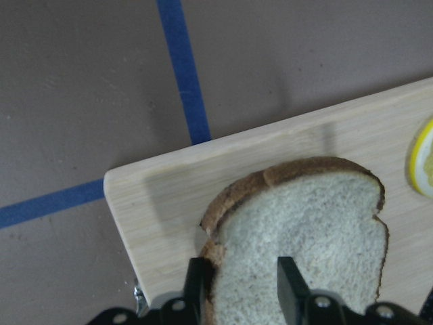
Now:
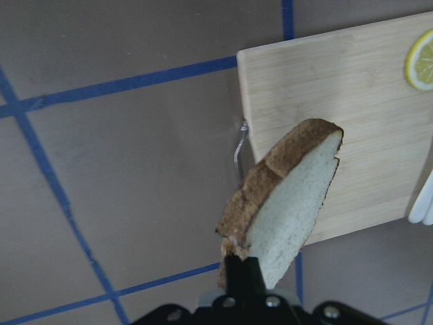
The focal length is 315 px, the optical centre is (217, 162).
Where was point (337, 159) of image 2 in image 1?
moved
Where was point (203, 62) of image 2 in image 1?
[40, 197]
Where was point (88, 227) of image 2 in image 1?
out of view
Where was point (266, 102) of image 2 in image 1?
[170, 255]
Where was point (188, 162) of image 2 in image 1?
out of view
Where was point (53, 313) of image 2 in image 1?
out of view
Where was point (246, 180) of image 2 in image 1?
moved
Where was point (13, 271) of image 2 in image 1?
out of view
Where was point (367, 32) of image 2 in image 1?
[338, 123]
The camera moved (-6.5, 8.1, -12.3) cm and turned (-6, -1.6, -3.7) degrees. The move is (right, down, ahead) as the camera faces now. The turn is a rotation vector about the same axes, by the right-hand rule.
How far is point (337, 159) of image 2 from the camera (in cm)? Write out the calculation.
In image 1: it moved, so can't triangulate
Depth by eye ≈ 19.0 cm
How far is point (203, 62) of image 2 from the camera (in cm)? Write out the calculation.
In image 1: (40, 197)
Lens distortion: small
With the camera's turn undone = (40, 197) rotated by (6, 1.6, 3.7) degrees = (51, 153)
Shift in x = 51 − 203 = -152 px
Pixels from centre = 51 − 217 = -166 px
Depth = (focal length × move right − pixels from centre × move ahead) ÷ shift = (315 × (-6.5) − (-166) × (-12.3)) ÷ (-152) = (-2047.5 − 2041.8) ÷ (-152) = -4089.3 ÷ (-152) = 26.9 cm
